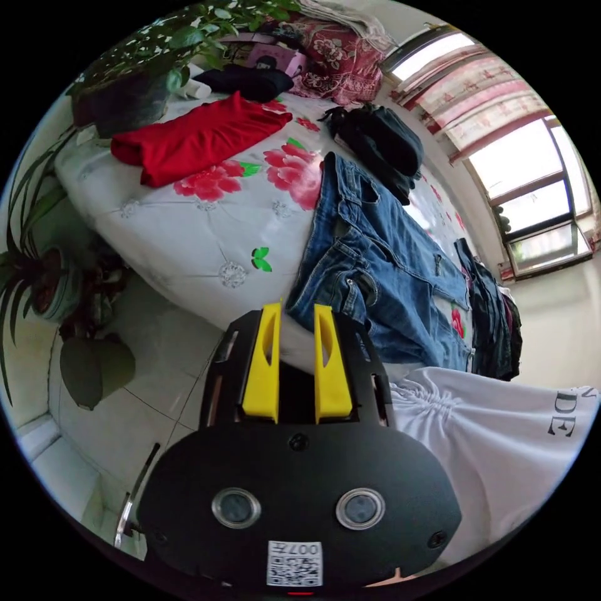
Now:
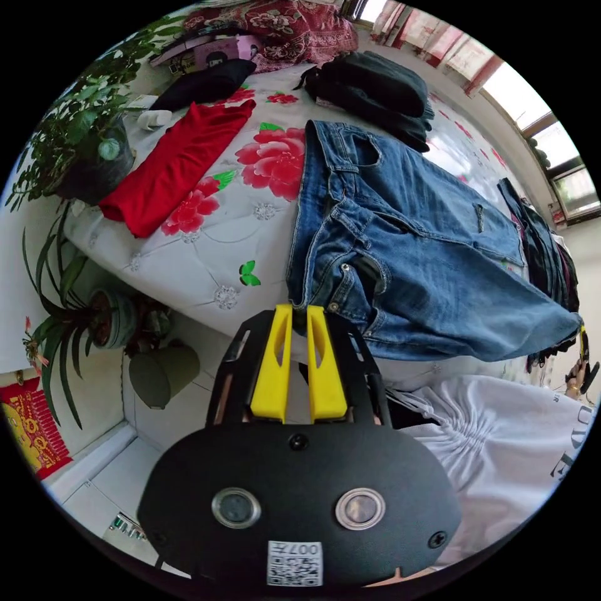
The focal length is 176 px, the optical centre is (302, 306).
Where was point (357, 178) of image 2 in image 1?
[359, 210]
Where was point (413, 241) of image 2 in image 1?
[392, 270]
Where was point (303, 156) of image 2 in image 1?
[321, 179]
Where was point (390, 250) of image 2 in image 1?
[380, 272]
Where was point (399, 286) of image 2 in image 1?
[386, 301]
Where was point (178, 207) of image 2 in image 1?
[197, 174]
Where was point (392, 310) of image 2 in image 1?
[378, 320]
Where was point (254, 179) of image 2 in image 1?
[277, 180]
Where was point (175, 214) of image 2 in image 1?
[193, 179]
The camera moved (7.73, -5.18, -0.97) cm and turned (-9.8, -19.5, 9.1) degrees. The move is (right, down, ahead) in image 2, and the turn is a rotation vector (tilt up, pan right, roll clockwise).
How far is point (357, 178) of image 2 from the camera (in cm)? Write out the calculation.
Match in image 1: (359, 210)
Lens distortion: too large to triangulate
Depth ≈ 22.2 cm
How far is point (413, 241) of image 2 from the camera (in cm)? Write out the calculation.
Match in image 1: (392, 270)
Lens distortion: too large to triangulate
Depth ≈ 22.6 cm
